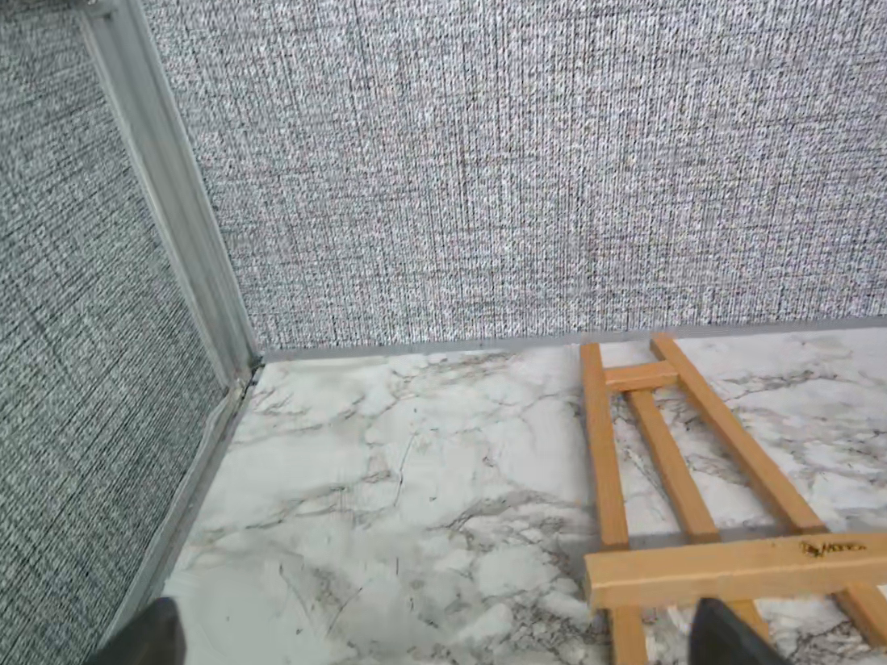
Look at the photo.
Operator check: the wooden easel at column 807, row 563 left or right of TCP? right
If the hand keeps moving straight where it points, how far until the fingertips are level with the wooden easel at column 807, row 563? ~6.3 inches
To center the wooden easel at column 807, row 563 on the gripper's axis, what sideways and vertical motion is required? right by 8.9 inches; down by 7.0 inches
